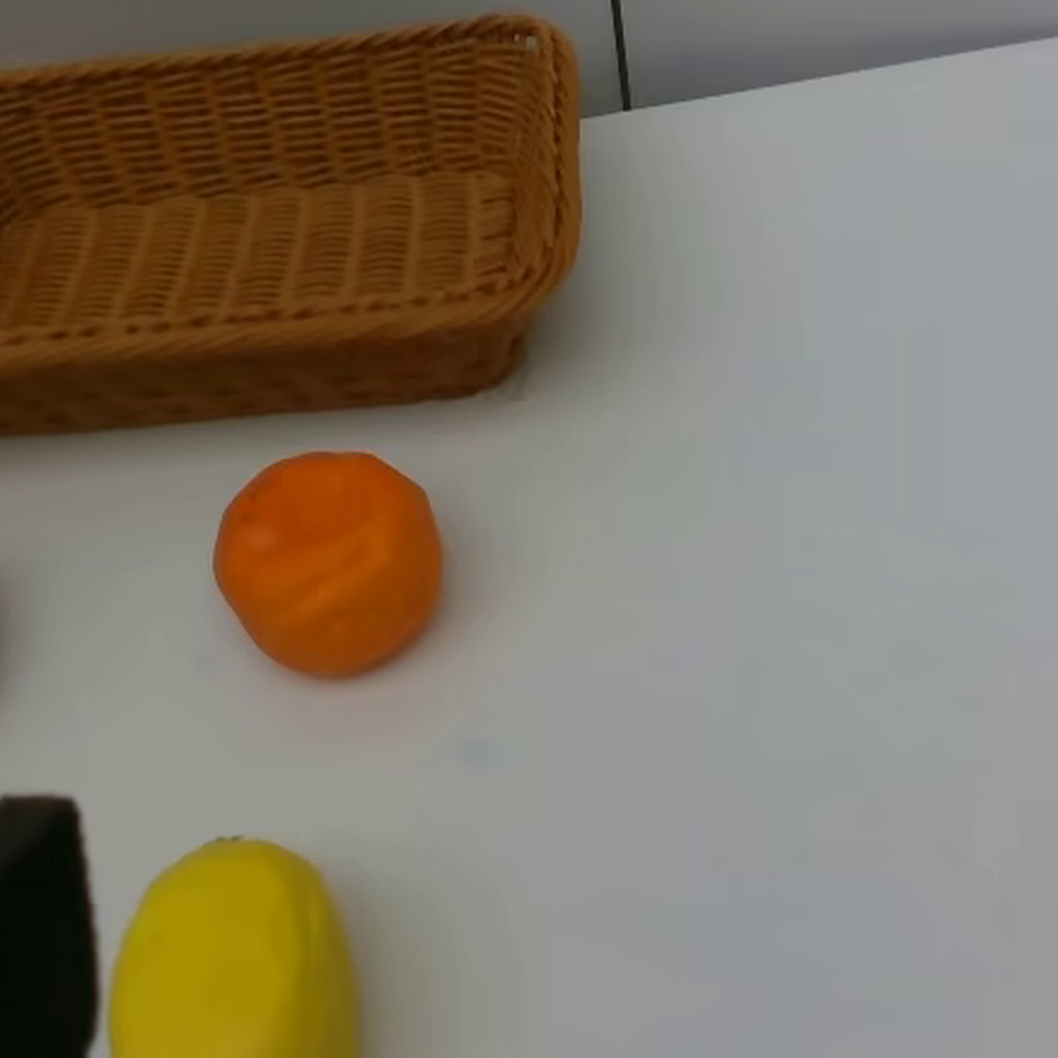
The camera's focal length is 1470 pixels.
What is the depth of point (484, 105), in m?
0.64
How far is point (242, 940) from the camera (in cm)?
35.2
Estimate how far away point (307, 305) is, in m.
0.52
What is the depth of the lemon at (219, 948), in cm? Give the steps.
Real size ≈ 5.5 cm
Edge pixels: (121, 948), (349, 948)
Apparent size = 349 - 121 = 228 px
Depth = focal length · real size / apparent size = 1470 · 5.5 / 228 = 35.5 cm
